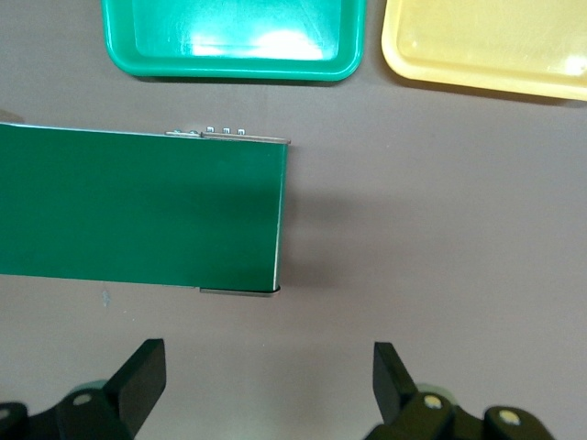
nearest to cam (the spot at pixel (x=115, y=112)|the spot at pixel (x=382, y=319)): the spot at pixel (x=115, y=112)
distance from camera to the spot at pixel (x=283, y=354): 46.5 cm
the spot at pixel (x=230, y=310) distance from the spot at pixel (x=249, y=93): 26.0 cm
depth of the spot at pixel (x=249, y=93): 38.1 cm
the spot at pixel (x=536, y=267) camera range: 43.6 cm
